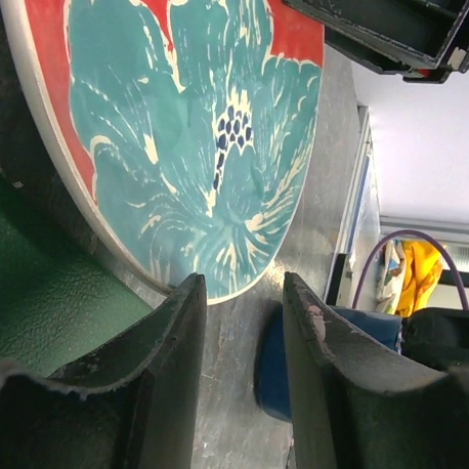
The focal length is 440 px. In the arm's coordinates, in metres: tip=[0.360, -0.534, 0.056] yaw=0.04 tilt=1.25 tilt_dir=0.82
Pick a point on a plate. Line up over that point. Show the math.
Plate: at (196, 111)
Where the gripper would land: (138, 267)
Gap right in the image ≈ 0.030 m
Gap up in the image ≈ 0.060 m
Image right, in the arm's axes = (cos(yaw), sin(yaw)) = (cos(0.04), sin(0.04)) = (0.999, 0.040)
Image up, in the arm's axes = (-sin(yaw), cos(yaw)) = (-0.040, 0.999)
Move = gap right · image right + gap up · image up = 0.030 · (0.999, 0.040) + 0.060 · (-0.040, 0.999) = (0.028, 0.061) m
Target = tip + move = (0.360, -0.534) + (0.028, 0.061) = (0.388, -0.473) m
Distance to move = √(0.028² + 0.061²) = 0.067 m
Lined up already (within 0.02 m)? 0.067 ≥ 0.02, so no
